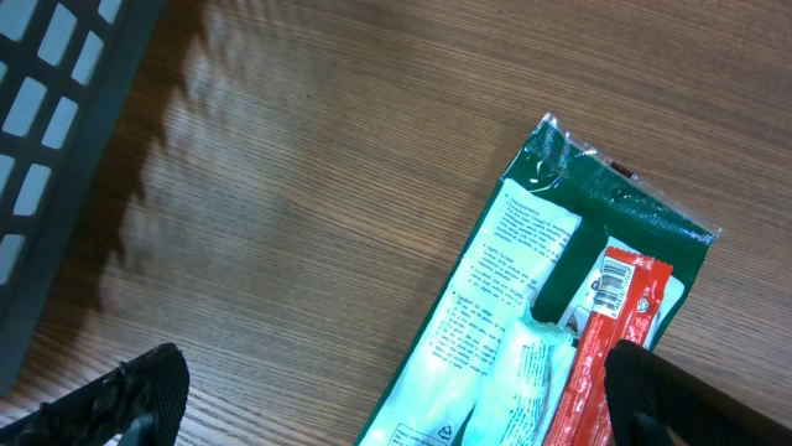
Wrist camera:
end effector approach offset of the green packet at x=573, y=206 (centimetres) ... 15.5
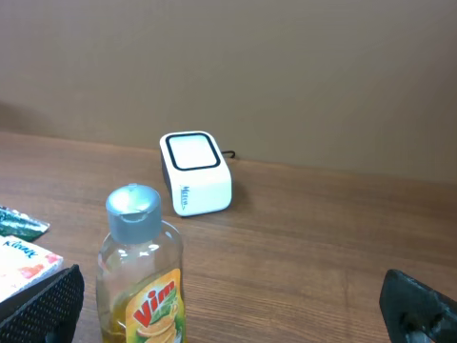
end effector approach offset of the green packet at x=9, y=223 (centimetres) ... 26.6
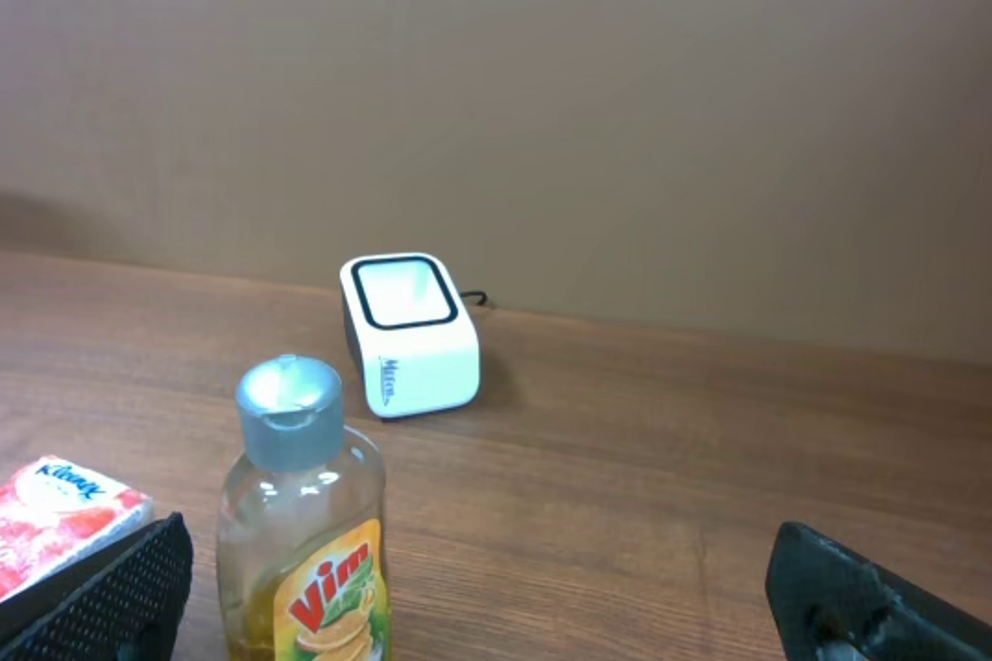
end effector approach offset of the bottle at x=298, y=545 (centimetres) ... 7.1
